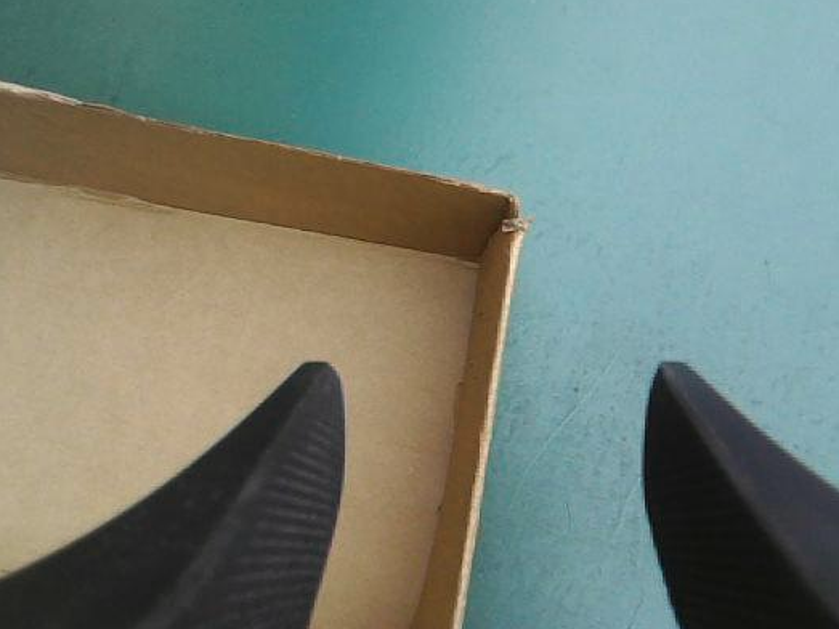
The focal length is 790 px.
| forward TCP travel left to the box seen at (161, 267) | 250 millimeters |
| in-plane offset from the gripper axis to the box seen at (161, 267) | Left 159 millimeters, then down 90 millimeters |
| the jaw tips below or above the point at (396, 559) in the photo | Above |
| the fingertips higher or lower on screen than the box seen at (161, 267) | Lower |
